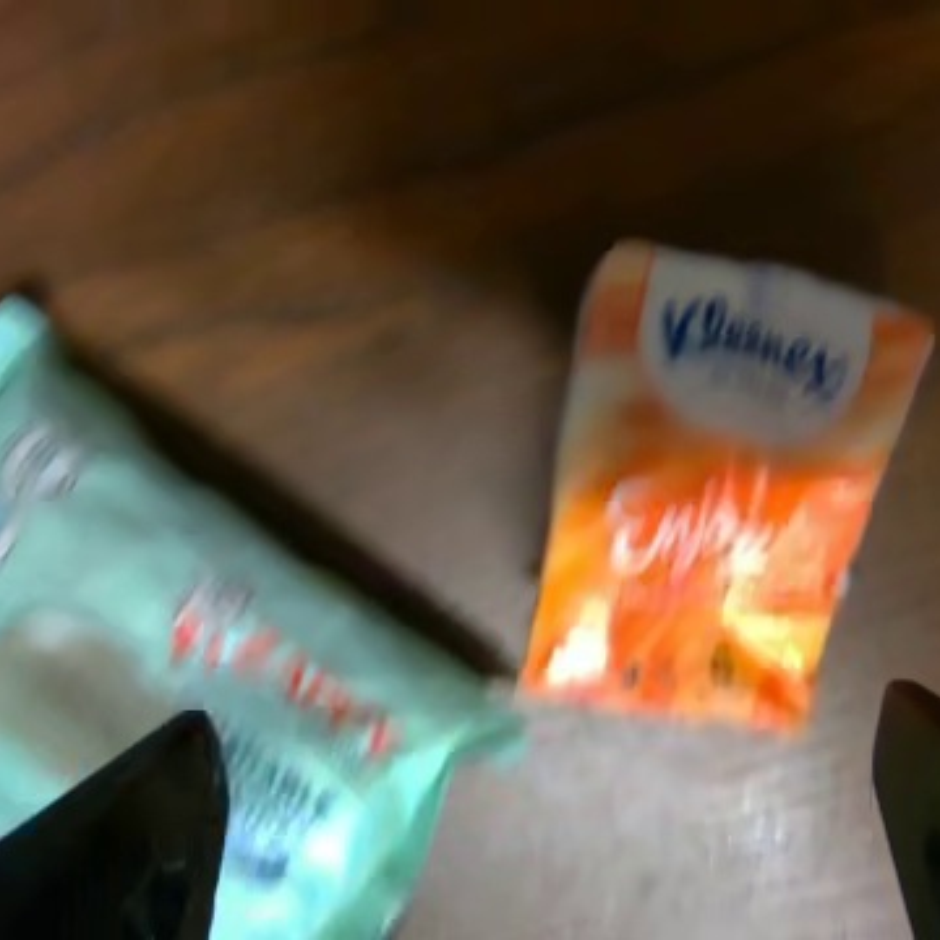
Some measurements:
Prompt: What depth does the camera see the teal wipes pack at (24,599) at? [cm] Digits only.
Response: 13.9

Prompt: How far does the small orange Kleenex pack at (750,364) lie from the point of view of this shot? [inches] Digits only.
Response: 5.0

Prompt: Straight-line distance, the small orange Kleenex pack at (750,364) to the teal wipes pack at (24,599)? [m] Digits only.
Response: 0.123

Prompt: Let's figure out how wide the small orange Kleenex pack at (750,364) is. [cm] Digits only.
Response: 4.8

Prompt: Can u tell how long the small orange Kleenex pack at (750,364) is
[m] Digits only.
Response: 0.073

